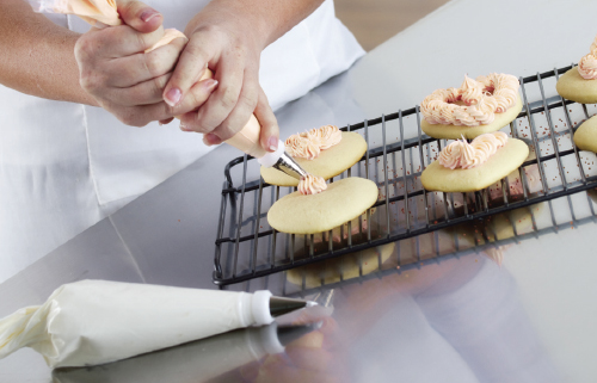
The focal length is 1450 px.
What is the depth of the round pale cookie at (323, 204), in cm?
98.2
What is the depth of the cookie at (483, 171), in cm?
97.4
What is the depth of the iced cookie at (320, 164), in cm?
104.6
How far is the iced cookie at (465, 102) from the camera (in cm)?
104.6
